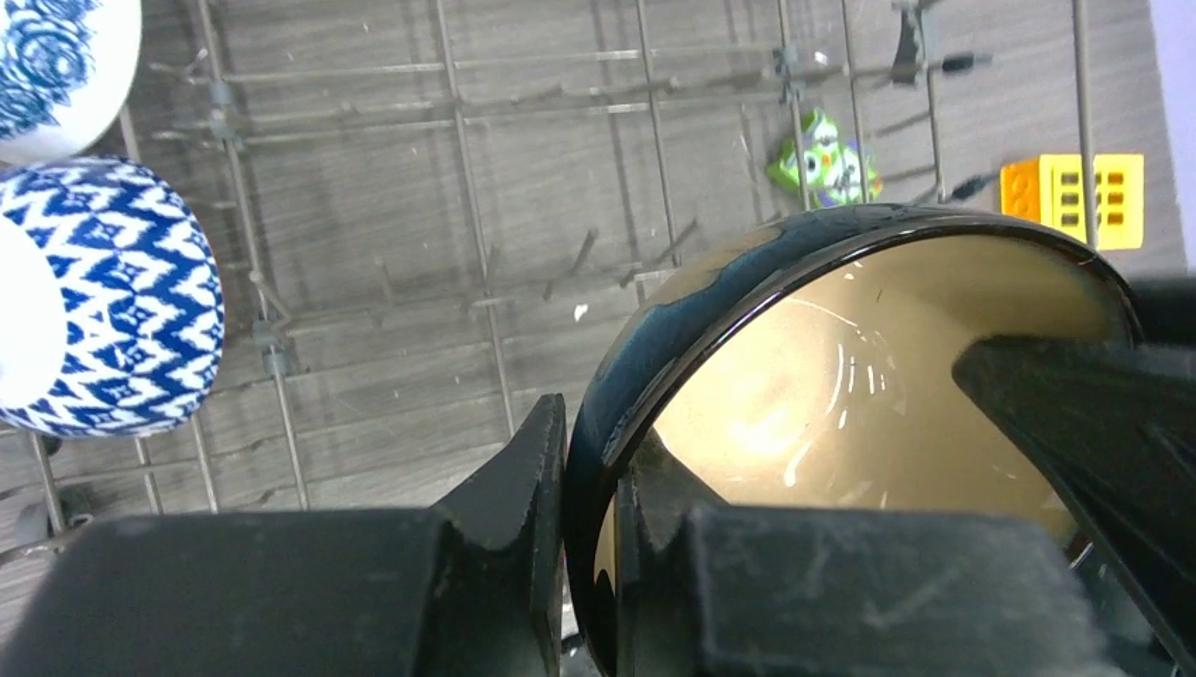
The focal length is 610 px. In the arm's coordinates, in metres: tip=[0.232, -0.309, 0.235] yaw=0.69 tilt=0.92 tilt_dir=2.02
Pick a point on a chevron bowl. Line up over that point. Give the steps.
Chevron bowl: at (110, 282)
Spot straight below the gripper: (484, 376)
Gap right in the picture ≈ -0.139 m
Gap up in the picture ≈ 0.039 m
Picture right, in the arm's axes = (cos(yaw), sin(yaw)) = (cos(0.69), sin(0.69)) = (0.771, 0.637)
Picture up, in the arm's axes = (-sin(yaw), cos(yaw)) = (-0.637, 0.771)
Move = gap right × picture right + gap up × picture up = -0.139 × (0.771, 0.637) + 0.039 × (-0.637, 0.771) = (-0.132, -0.058) m
Target = tip + move = (0.232, -0.309) + (-0.132, -0.058) = (0.100, -0.367) m
Length of the move = √((-0.132)² + (-0.058)²) = 0.144 m
Lined up before moving (within 0.02 m)? 0.144 ≥ 0.02, so no
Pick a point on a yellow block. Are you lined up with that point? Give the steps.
Yellow block: at (1044, 179)
Spot straight below the gripper: (484, 376)
Gap right in the picture ≈ 0.379 m
Gap up in the picture ≈ 0.132 m
Picture right, in the arm's axes = (cos(yaw), sin(yaw)) = (cos(0.69), sin(0.69)) = (0.771, 0.637)
Picture up, in the arm's axes = (-sin(yaw), cos(yaw)) = (-0.637, 0.771)
Move = gap right × picture right + gap up × picture up = 0.379 × (0.771, 0.637) + 0.132 × (-0.637, 0.771) = (0.208, 0.343) m
Target = tip + move = (0.232, -0.309) + (0.208, 0.343) = (0.440, 0.034) m
Length of the move = √(0.208² + 0.343²) = 0.401 m
Lined up (within 0.02 m)? 0.401 ≥ 0.02, so no
